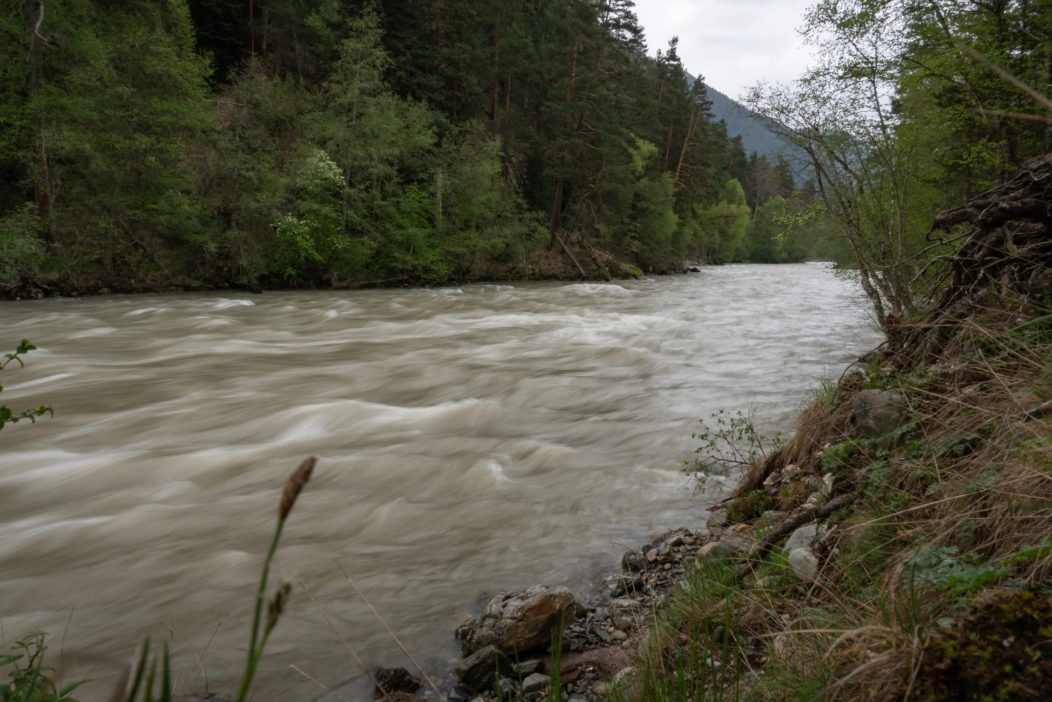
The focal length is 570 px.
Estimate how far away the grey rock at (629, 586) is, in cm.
369.9
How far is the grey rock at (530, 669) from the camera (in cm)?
298.0
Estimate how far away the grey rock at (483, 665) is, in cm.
296.5
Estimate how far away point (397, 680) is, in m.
2.963
